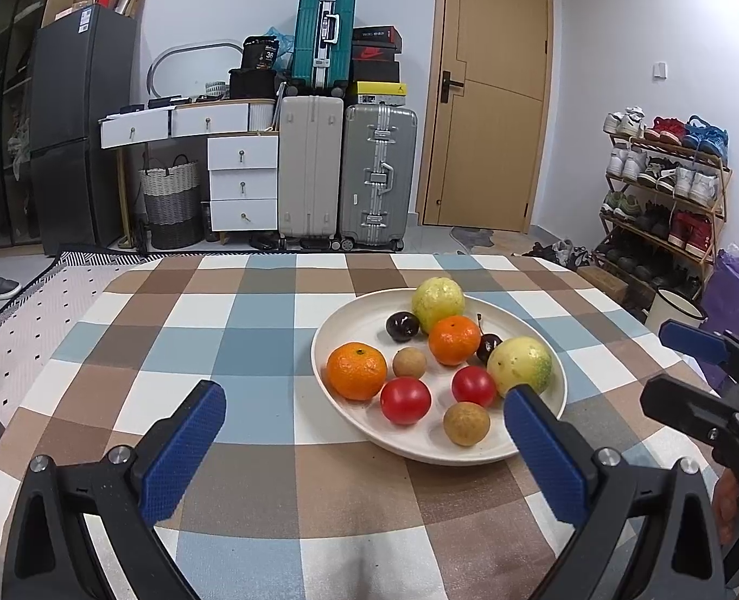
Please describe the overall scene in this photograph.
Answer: A plate of assorted small round fruits rests on a table covered with a checked cloth in brown, blue and white. Black gripper jaws with blue pads extend into the foreground. Behind the table are suitcases, a white set of drawers, a dark refrigerator, a wooden door and a rack of shoes.
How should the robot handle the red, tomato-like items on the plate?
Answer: It should grip them gently around their sides with light force to avoid bruising or crushing them.
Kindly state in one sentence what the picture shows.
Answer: The picture shows black robotic grippers with blue pads at a checked table on which a plate of various fruits has been placed, with a furnished room in the background.
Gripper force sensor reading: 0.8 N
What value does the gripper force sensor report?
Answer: The gripper force sensor reports 0.8 N.
How far does the camera sit from pixel (224, 317)?
Answer: 35.3 centimeters.
